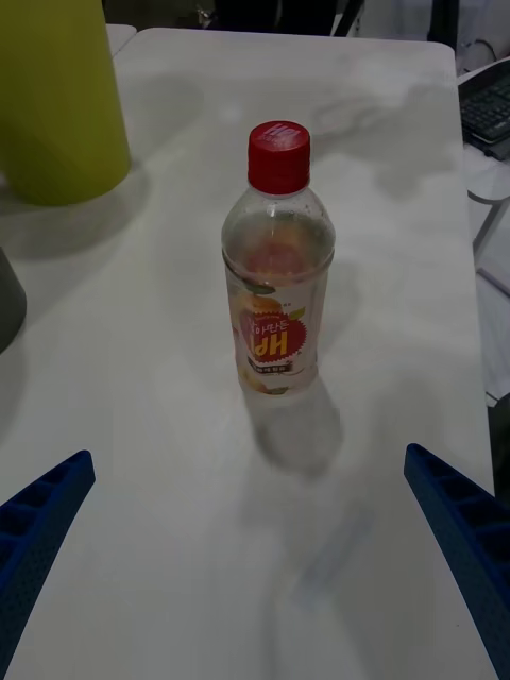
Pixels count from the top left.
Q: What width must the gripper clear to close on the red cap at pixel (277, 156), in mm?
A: 29
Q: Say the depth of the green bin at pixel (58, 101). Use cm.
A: 41.7
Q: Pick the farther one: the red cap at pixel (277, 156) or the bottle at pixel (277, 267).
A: bottle
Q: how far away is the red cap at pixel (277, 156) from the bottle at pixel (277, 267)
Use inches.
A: 2.3
